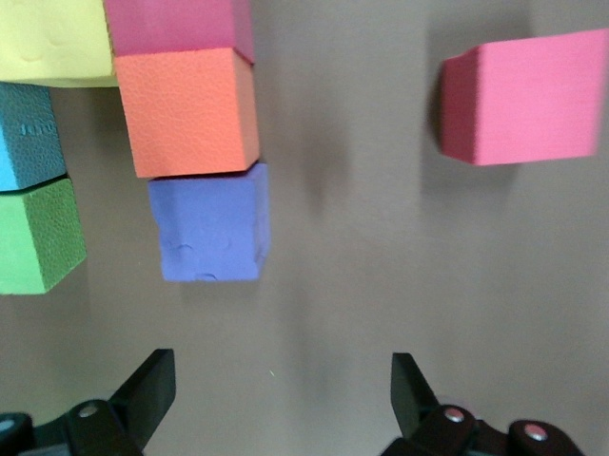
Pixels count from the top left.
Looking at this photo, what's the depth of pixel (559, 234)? 263 millimeters
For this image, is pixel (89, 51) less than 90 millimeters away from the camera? no
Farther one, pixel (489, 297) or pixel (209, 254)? pixel (489, 297)
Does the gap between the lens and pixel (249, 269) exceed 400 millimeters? no
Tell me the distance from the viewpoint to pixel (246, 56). 208 millimeters
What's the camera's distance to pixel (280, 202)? 260 millimeters
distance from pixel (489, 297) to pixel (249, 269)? 189 millimeters
